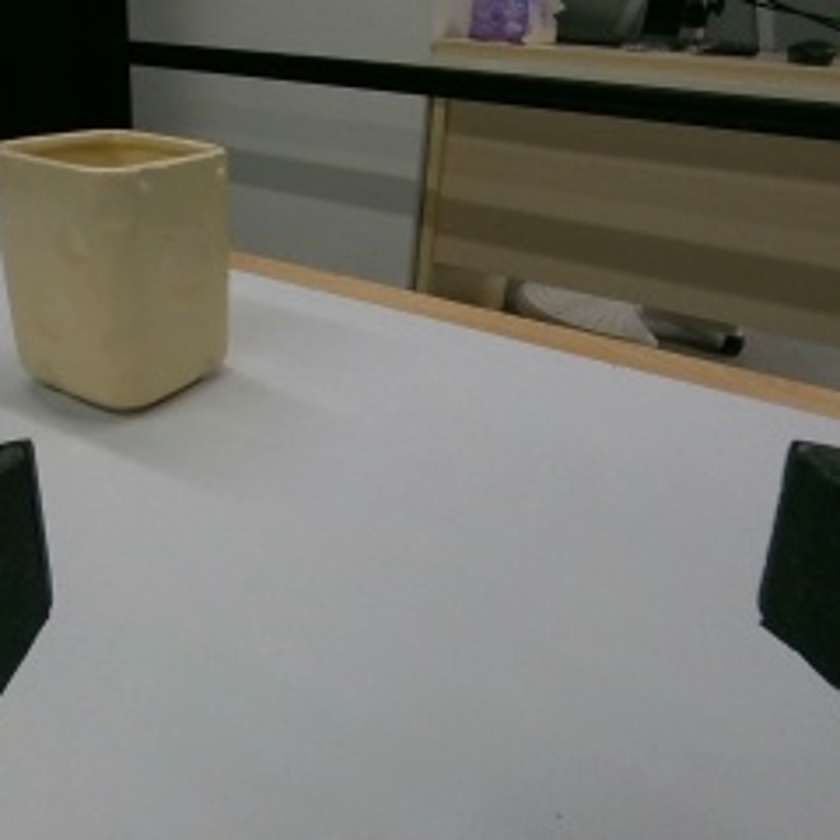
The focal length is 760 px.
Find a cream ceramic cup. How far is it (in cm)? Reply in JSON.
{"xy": [110, 197], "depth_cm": 29.2}
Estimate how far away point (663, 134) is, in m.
1.279
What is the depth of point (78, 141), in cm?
35.7
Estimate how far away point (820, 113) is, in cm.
91.3
